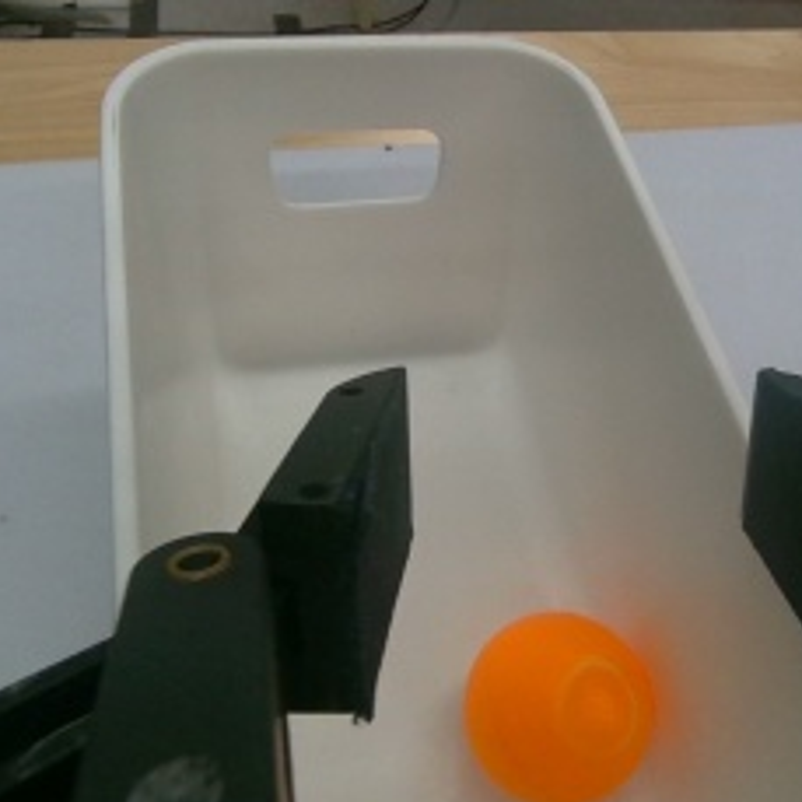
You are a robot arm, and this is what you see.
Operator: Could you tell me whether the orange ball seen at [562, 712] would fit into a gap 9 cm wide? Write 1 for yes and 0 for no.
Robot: 1
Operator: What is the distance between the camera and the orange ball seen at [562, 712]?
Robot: Approximately 17.1 cm.
